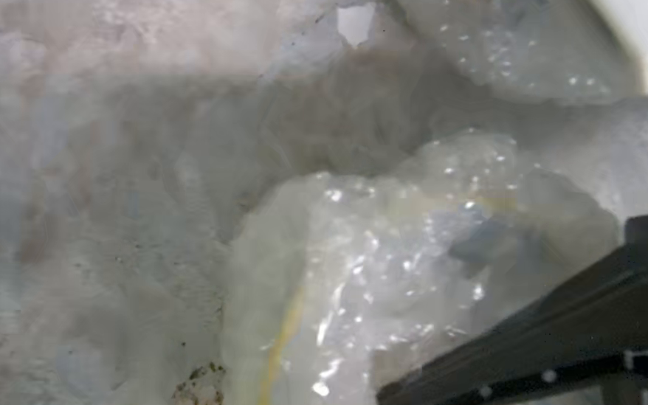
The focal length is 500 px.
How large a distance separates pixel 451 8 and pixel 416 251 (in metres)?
0.07

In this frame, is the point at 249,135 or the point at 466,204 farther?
the point at 249,135

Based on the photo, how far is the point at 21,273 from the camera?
13.1 cm

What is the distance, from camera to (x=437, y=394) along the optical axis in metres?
0.13

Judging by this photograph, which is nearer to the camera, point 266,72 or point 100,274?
point 100,274

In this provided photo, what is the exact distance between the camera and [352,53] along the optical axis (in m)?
0.20

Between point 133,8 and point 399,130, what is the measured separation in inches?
4.16

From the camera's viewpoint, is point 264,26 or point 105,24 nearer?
point 105,24

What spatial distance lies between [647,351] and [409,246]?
0.180 ft

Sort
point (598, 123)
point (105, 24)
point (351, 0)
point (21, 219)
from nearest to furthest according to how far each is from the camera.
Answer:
point (21, 219), point (105, 24), point (351, 0), point (598, 123)

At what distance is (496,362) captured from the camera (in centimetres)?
12.3

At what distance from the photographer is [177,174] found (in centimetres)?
15.9

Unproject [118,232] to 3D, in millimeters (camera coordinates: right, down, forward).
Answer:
(-64, 9, 147)

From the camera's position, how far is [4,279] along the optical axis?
129mm

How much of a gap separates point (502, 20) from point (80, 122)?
124mm

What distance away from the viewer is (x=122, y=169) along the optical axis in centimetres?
15.1

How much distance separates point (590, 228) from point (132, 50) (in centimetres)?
14.5

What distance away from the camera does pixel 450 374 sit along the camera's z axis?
128 mm

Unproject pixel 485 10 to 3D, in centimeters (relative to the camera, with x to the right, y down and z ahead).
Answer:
(4.3, -4.8, 15.5)

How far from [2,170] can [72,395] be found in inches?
2.55

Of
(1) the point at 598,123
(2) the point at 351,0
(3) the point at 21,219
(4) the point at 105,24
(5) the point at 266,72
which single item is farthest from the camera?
(1) the point at 598,123

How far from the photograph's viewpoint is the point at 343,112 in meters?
0.20

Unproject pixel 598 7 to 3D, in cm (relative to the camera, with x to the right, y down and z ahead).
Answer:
(4.7, -3.1, 10.2)
